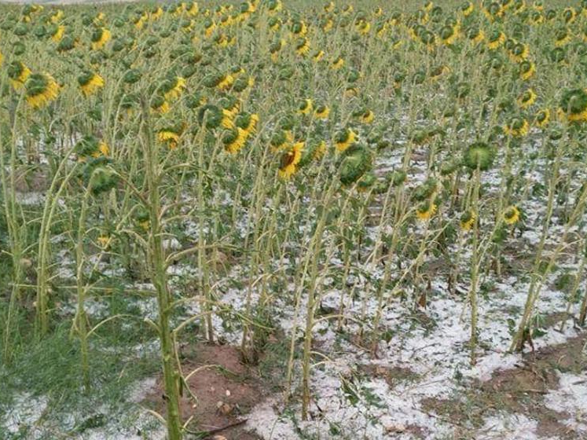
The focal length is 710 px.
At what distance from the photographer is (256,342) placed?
3.15 meters

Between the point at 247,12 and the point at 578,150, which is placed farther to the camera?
the point at 247,12

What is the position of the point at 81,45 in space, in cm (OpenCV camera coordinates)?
(-161, -133, 543)

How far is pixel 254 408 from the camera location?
279 cm

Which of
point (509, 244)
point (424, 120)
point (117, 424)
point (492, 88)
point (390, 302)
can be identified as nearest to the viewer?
point (117, 424)

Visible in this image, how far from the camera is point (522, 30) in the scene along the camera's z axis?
27.4 ft

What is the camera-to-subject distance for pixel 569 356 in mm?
3158

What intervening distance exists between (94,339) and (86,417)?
1.60 feet

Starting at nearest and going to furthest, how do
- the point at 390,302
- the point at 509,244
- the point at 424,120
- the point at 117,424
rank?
the point at 117,424 < the point at 390,302 < the point at 509,244 < the point at 424,120

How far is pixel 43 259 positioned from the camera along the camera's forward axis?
2.62 metres

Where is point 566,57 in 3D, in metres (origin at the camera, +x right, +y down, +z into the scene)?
(2.36, -1.40, 6.15)

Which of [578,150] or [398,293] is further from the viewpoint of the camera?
[578,150]

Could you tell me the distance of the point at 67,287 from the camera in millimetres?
2670

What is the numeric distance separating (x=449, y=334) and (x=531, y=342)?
374 millimetres

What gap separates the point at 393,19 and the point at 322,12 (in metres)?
2.54

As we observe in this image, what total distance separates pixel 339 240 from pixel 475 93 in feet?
8.88

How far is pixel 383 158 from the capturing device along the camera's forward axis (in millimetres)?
5562

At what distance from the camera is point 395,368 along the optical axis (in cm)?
310

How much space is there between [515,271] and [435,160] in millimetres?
1493

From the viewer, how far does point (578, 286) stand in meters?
3.65

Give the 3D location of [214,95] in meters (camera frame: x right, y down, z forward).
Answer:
(-0.51, -0.80, 4.61)

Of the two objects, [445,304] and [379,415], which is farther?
[445,304]

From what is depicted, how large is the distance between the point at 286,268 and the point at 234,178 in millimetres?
979
